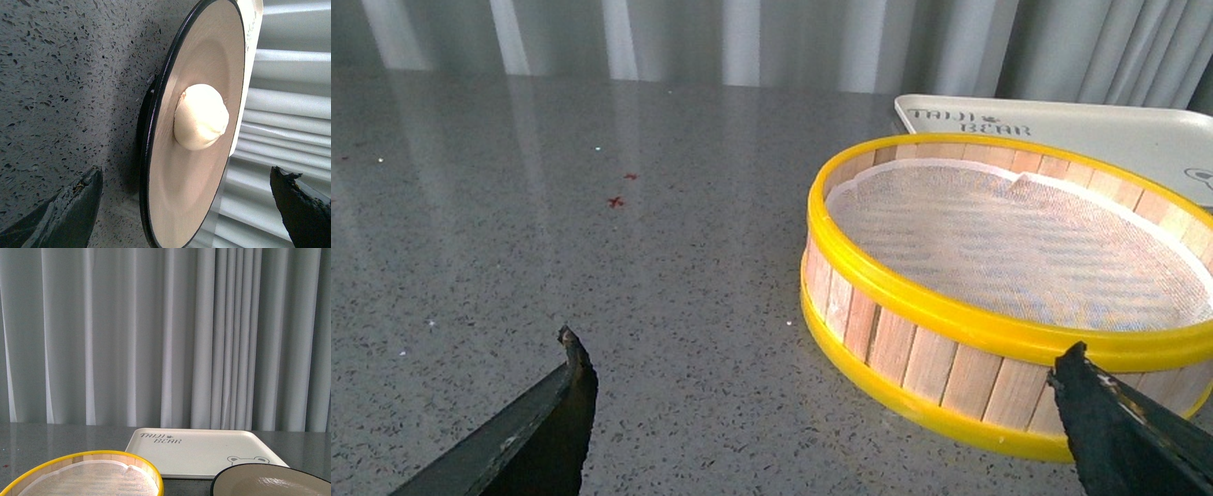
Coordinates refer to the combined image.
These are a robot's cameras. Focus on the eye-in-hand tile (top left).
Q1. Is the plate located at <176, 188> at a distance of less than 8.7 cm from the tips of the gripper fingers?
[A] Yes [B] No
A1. B

